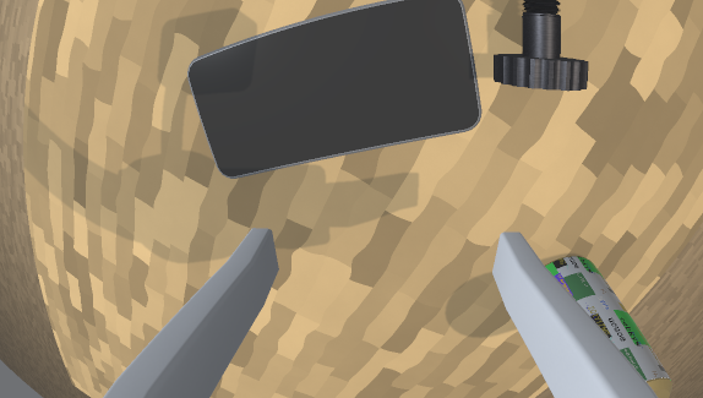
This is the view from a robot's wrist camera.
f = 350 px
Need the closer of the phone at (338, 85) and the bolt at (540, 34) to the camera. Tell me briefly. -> Closer: the bolt
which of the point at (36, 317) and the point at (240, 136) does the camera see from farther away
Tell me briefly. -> That would be the point at (36, 317).
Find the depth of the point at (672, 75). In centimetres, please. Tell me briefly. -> 14.9 centimeters or so.
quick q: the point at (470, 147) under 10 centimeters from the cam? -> No.
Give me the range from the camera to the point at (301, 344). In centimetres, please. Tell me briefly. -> The depth is 28.0 centimeters.
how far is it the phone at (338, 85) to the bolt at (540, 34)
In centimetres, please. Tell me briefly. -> Roughly 10.4 centimeters in a straight line.
